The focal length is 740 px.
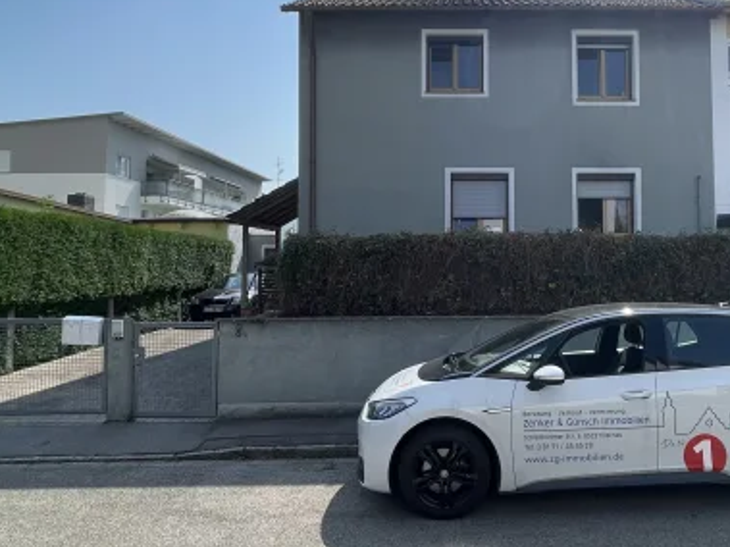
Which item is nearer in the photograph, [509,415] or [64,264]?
[509,415]

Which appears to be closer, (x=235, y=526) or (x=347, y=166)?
(x=235, y=526)

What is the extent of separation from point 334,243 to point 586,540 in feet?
18.5

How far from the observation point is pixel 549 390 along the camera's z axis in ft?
17.9

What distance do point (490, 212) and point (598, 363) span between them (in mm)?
10772

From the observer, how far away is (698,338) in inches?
220

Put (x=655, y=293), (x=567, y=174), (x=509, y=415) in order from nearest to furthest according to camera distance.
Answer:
(x=509, y=415)
(x=655, y=293)
(x=567, y=174)

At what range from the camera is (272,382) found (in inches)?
379

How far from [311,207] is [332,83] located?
8.99ft

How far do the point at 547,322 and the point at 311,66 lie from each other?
11598mm

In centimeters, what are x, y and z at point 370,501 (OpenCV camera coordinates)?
(8, 181, 612)

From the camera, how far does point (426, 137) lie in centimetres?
1607

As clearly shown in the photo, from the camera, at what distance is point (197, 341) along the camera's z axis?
33.8 feet

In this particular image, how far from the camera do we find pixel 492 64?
1595cm

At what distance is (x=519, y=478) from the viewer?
5506mm

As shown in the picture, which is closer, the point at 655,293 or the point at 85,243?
the point at 655,293

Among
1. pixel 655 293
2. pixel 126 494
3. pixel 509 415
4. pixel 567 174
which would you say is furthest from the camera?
pixel 567 174

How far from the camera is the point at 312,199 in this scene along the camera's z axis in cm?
1632

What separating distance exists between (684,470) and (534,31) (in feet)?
41.2

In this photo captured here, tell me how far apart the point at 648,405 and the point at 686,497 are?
0.98 metres

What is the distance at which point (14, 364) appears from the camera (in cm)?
1047

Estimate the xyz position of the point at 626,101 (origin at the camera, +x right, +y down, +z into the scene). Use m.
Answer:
(5.81, -3.83, 15.64)

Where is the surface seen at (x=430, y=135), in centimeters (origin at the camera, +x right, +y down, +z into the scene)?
(148, -303, 1606)
